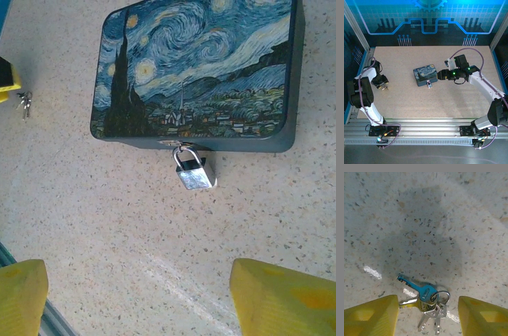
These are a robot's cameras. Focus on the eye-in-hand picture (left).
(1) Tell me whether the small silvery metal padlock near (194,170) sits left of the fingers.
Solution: No
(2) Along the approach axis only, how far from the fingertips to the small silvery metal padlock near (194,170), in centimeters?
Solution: 15.8 centimeters
